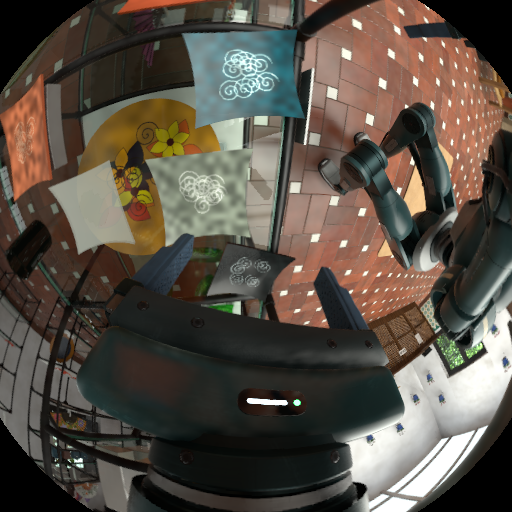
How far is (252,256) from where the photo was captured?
0.804ft

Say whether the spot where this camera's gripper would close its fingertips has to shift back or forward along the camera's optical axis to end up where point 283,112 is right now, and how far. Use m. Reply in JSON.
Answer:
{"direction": "back", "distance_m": 0.021}

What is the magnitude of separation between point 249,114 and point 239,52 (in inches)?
2.67

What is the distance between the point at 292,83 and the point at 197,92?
8.7 cm

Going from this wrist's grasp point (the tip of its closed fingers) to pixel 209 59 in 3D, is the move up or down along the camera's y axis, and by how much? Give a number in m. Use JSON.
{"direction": "up", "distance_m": 0.174}

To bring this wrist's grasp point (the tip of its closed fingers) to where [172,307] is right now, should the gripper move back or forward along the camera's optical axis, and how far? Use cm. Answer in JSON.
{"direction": "back", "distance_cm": 9.5}

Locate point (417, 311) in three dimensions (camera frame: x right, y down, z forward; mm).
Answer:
(3520, 1210, 2745)

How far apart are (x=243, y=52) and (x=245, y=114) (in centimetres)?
6.7

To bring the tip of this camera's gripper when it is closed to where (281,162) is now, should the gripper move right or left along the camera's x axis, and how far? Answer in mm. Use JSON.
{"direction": "right", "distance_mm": 26}

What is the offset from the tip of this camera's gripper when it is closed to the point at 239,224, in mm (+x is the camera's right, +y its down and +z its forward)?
(-20, -40, 51)

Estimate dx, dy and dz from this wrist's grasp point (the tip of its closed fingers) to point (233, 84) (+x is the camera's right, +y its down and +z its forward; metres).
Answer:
(-0.021, -0.156, -0.043)

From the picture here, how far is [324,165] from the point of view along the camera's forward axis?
0.740 metres

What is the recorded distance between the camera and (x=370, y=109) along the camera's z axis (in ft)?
1.915

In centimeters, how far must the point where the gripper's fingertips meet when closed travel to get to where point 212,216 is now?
8.1

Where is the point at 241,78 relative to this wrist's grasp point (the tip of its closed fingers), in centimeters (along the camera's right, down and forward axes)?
(-1.4, -16.2, -4.6)

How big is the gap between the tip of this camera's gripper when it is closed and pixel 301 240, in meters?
0.955

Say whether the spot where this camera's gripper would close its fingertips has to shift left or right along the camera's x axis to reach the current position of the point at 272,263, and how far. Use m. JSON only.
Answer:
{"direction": "right", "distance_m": 0.022}

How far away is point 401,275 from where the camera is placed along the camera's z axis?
1.789 metres

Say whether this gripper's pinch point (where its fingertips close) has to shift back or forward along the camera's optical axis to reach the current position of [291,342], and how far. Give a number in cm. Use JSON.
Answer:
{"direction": "back", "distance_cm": 9.4}

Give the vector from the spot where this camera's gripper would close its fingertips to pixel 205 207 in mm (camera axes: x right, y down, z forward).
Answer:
(-56, -56, 34)
